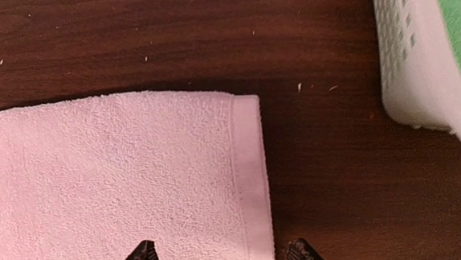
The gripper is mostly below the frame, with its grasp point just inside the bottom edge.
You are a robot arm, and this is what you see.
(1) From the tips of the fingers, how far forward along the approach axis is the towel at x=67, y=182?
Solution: 6.4 centimetres or so.
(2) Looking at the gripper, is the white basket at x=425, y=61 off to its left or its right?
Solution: right
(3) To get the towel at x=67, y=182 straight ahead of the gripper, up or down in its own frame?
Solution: For pointing at the towel at x=67, y=182, the required vertical shift in gripper coordinates is down.
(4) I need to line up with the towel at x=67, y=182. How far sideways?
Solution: 10.5 centimetres left to line up with the towel at x=67, y=182.
